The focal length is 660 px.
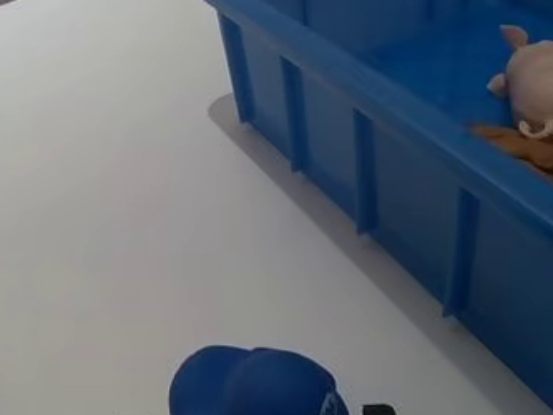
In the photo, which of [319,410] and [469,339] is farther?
[469,339]

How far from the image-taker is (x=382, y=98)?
17.9cm

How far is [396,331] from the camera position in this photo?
0.211m

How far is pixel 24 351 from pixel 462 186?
0.153m

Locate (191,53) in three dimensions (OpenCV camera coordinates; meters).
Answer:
(-0.046, -0.084, 0.356)

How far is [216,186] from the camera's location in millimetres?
273

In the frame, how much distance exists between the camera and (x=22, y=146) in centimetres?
30.5

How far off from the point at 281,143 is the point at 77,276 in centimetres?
10.1

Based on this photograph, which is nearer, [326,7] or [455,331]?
[455,331]

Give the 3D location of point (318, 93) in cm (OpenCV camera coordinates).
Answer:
(1.4, -3.9, 22.5)

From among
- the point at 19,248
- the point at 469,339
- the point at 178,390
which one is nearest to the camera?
the point at 178,390

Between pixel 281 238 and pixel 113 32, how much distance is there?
0.660 ft

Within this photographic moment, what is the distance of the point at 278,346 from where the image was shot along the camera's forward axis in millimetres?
212

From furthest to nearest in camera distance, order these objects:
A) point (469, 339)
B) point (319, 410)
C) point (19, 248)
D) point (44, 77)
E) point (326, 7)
point (44, 77)
point (326, 7)
point (19, 248)
point (469, 339)
point (319, 410)

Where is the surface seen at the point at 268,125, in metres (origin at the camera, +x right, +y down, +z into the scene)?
(-0.004, -0.035, 0.283)

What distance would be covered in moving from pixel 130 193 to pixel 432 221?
0.440 ft

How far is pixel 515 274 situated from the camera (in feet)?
0.556

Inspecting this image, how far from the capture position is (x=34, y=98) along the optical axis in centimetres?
33.4

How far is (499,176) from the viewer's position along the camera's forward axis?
0.153m

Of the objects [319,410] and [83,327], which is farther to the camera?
[83,327]

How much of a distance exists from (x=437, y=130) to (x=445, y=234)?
0.037 metres

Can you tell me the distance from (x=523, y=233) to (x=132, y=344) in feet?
0.428

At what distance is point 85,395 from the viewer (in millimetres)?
204
